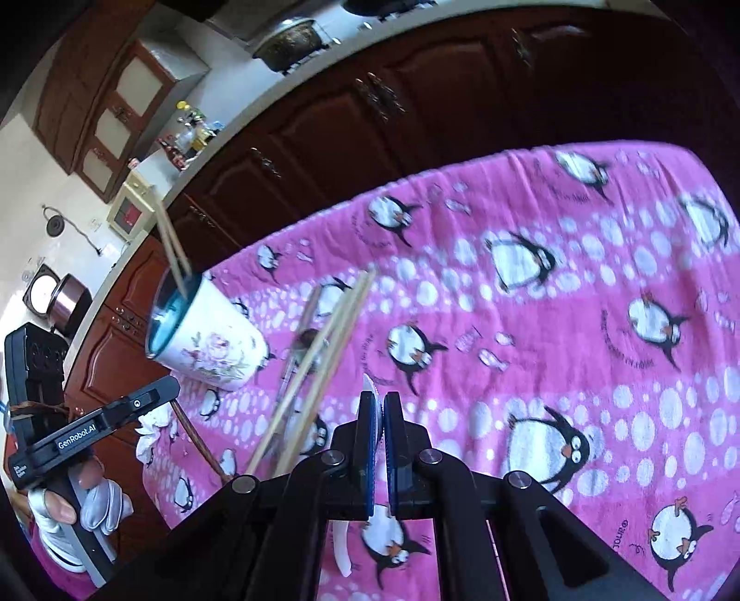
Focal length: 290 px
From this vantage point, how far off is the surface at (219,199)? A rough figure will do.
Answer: The surface at (219,199) sits about 89 cm away.
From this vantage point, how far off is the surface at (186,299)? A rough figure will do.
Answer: The surface at (186,299) sits about 30 cm away.
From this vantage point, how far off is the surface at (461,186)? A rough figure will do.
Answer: The surface at (461,186) sits about 23 cm away.
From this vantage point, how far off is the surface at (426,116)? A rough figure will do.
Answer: The surface at (426,116) sits about 62 cm away.
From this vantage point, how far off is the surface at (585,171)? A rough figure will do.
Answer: The surface at (585,171) sits about 16 cm away.
